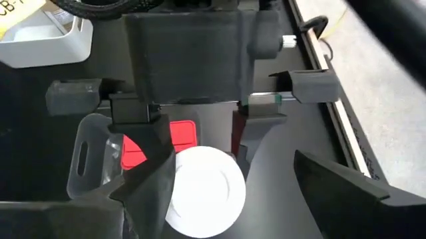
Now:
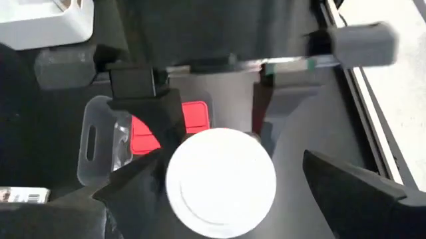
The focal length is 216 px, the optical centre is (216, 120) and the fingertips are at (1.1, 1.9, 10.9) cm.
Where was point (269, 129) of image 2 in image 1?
[244, 151]
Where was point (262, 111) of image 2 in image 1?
[238, 135]
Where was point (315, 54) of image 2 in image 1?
[279, 91]
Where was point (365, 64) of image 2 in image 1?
[317, 100]
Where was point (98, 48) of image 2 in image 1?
[103, 81]
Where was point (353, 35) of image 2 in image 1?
[306, 79]
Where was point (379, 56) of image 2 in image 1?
[326, 95]
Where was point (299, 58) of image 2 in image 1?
[268, 93]
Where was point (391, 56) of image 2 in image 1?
[336, 95]
